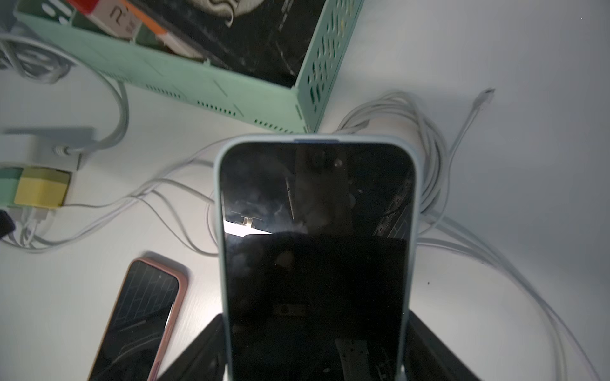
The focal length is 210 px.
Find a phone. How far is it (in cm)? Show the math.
Location: (318, 204)
Opposite edges: (220, 258), (413, 258)
Size in pixels = 413 - 220 = 193 px
True size ~ 7.4 cm
Distance from the camera = focal length * true size / size in pixels = 210 * 7.4 / 193 = 8.1 cm
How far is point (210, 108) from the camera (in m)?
0.265
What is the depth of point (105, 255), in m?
0.265
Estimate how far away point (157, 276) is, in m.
0.241
